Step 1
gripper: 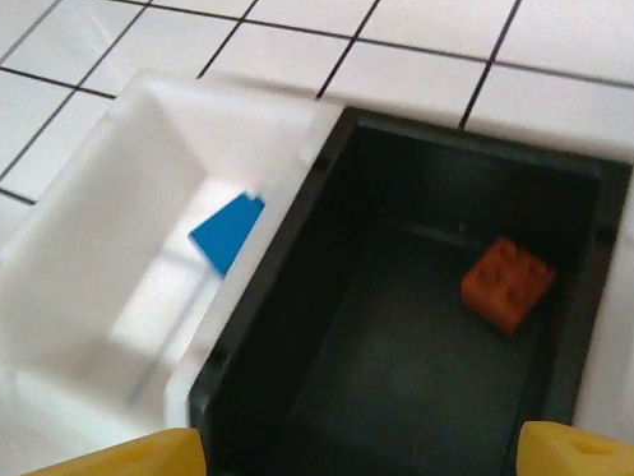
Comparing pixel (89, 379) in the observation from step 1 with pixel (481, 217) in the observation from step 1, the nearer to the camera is pixel (481, 217) in the observation from step 1.
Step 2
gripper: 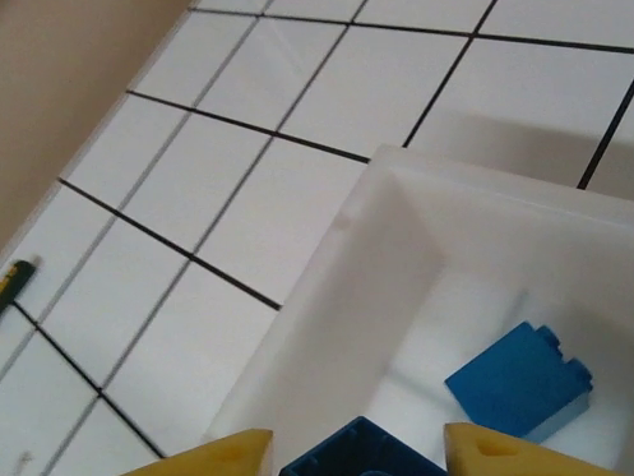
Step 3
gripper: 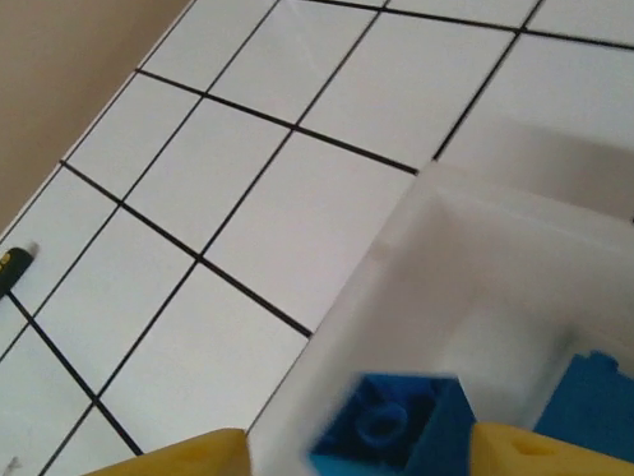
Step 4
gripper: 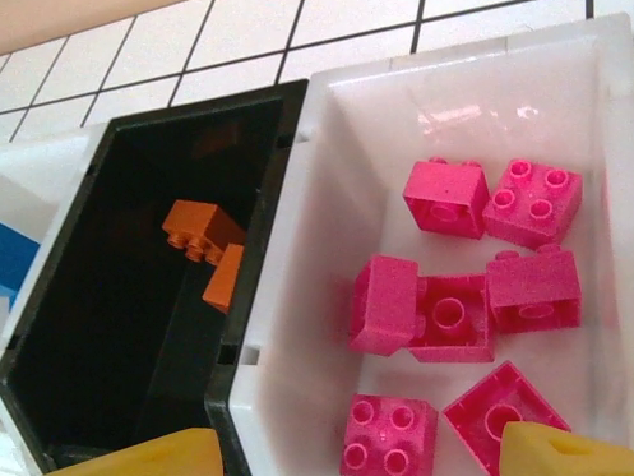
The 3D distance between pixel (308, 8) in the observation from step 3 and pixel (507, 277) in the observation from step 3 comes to 27.8 cm.
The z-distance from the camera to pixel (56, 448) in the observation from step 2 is 30.8 cm.
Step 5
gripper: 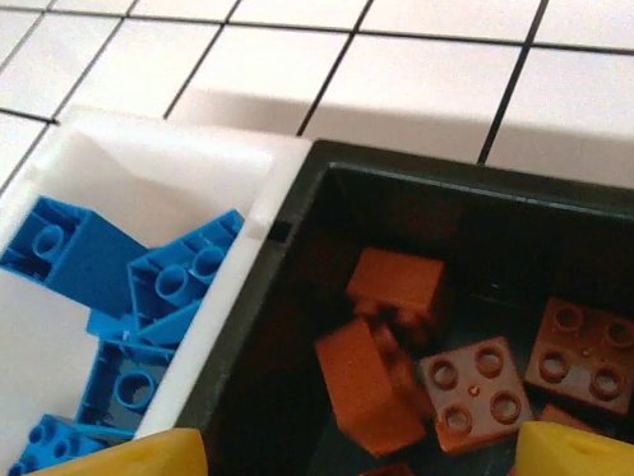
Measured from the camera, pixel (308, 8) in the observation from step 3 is 37.6 cm away.
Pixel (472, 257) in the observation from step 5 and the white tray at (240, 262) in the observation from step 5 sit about 7.6 cm from each other.
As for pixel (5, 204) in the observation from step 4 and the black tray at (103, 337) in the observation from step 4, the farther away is pixel (5, 204) in the observation from step 4.
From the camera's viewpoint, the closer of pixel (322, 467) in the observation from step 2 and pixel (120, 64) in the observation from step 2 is pixel (322, 467) in the observation from step 2.
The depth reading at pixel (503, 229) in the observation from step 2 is 17.3 cm.
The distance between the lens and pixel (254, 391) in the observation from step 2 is 16.9 cm.
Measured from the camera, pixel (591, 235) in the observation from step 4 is 20.7 cm away.
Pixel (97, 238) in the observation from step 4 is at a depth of 25.3 cm.
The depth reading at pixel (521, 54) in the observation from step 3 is 26.8 cm.
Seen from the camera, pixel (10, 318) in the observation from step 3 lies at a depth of 36.4 cm.
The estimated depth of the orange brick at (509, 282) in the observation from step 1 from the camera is 22.5 cm.
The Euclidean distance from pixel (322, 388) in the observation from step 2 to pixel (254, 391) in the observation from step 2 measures 3.4 cm.
